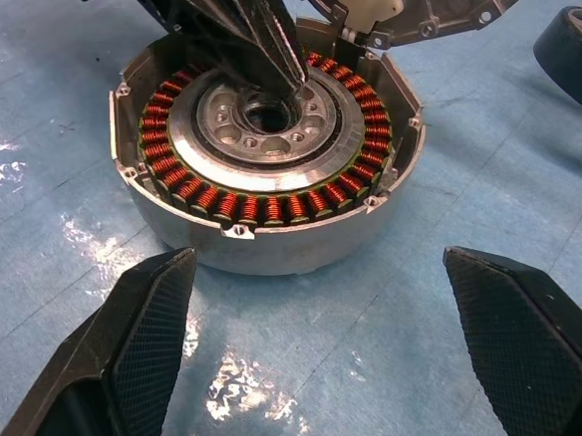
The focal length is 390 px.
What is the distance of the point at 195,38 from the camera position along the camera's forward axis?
0.383 feet

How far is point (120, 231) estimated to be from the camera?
0.134 meters

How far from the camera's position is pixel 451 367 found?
0.116 meters

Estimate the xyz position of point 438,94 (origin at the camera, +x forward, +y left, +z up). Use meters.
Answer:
(0.185, -0.069, 0.058)

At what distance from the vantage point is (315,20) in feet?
0.461

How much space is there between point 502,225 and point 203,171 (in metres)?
0.110

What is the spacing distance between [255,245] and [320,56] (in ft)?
0.268

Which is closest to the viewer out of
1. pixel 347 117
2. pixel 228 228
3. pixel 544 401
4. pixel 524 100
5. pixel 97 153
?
pixel 544 401

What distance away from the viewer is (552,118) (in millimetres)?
180

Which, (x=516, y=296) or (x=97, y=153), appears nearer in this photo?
(x=516, y=296)

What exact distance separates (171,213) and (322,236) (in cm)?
3.9

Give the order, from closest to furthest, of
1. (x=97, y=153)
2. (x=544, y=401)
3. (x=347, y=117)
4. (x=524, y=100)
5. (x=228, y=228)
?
(x=544, y=401)
(x=228, y=228)
(x=347, y=117)
(x=97, y=153)
(x=524, y=100)

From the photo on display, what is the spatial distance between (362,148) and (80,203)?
100 mm

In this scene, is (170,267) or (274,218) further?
(274,218)

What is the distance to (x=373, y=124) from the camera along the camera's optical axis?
0.127 metres

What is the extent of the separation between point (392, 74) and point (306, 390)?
0.103m

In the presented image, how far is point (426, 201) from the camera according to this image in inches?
5.88

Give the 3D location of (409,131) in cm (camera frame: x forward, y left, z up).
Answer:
(12.5, -3.7, 2.7)

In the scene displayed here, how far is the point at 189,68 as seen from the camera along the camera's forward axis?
5.37 inches

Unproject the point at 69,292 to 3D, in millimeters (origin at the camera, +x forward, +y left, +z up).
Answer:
(122, 70, -24)

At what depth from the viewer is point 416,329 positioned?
0.121 metres

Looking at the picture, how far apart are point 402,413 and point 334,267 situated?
0.151ft

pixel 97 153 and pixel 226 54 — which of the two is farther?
pixel 97 153
